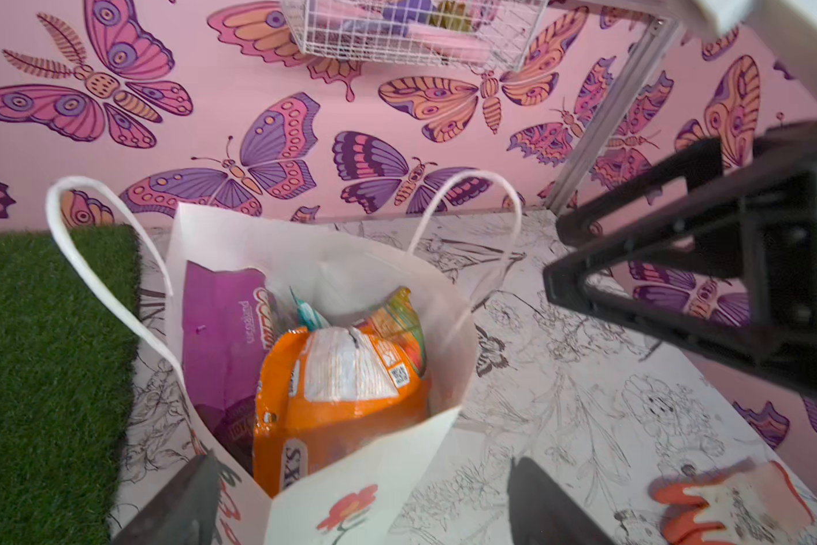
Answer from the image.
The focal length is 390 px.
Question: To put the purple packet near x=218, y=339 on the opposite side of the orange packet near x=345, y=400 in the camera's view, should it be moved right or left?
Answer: right

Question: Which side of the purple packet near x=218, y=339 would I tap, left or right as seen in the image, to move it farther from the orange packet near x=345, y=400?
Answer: right

